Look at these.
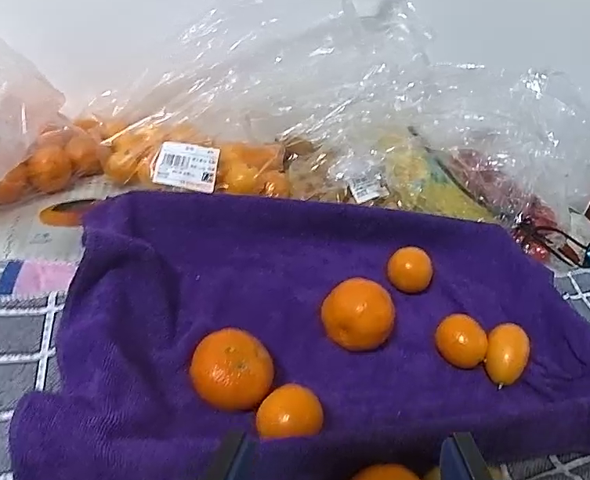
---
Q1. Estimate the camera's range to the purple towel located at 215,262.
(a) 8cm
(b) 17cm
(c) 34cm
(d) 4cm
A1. c

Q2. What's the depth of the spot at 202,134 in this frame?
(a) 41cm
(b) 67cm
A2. a

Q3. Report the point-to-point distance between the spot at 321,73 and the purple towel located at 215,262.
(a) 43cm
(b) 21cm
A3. b

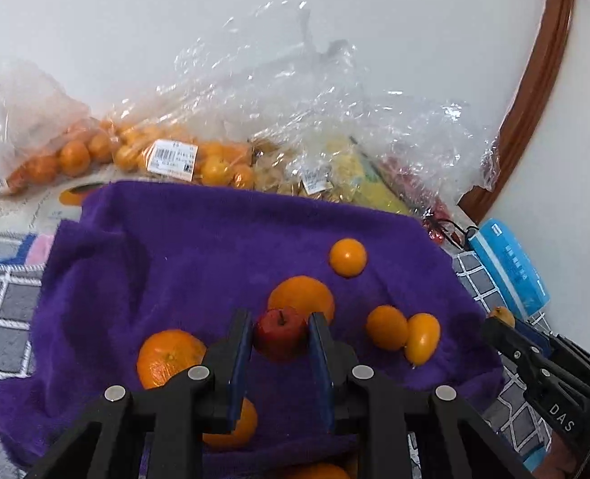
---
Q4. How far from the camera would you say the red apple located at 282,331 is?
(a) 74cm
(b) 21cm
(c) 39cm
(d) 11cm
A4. d

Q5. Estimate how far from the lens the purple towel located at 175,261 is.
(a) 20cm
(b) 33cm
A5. a

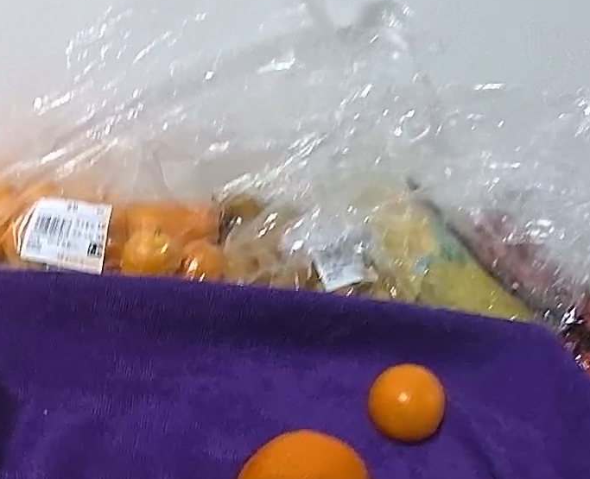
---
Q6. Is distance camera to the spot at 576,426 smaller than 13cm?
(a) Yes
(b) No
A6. b

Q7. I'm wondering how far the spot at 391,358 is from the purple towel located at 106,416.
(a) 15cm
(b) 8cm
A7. a

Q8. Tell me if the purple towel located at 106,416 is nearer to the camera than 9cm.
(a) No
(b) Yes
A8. a

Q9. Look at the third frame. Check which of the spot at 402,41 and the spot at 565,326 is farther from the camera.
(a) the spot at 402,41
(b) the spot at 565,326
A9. a

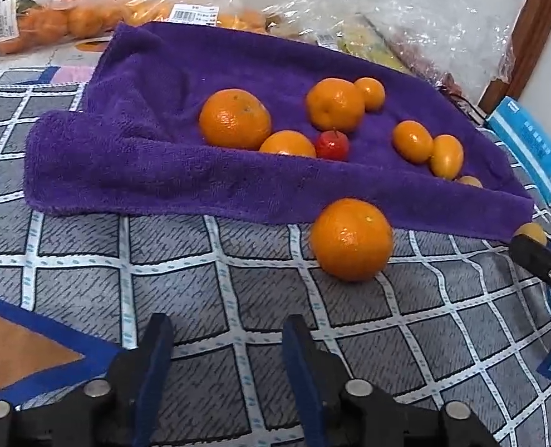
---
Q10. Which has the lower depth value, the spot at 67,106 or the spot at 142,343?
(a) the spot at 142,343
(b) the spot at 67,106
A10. a

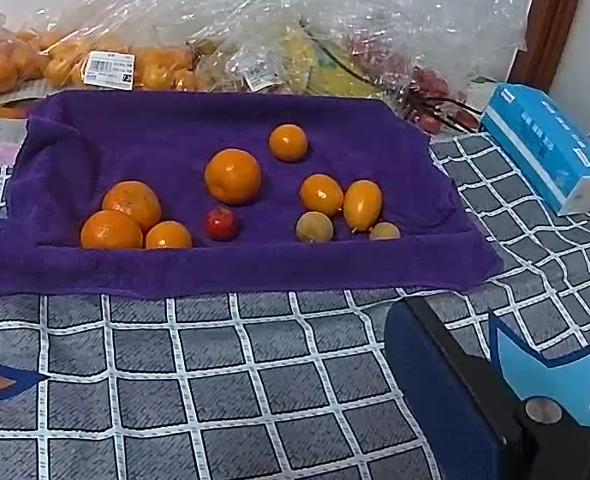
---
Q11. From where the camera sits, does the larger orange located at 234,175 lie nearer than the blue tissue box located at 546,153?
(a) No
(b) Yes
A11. b

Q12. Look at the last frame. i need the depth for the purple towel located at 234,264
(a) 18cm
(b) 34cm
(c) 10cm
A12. b

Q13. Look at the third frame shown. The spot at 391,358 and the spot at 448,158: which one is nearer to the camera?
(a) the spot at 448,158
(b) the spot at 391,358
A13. b

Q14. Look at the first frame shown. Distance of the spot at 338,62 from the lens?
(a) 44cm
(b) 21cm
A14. a

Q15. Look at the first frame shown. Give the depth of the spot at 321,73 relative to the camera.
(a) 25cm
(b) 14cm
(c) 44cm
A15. c

